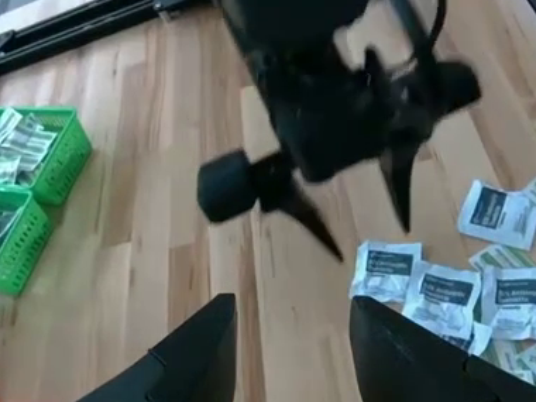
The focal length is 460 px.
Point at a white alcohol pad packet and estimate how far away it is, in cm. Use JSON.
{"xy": [443, 288], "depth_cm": 35.3}
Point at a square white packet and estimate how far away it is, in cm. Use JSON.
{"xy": [500, 215], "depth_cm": 36.6}
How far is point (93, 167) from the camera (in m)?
0.555
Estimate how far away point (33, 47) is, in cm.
70.6
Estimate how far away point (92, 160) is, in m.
0.561
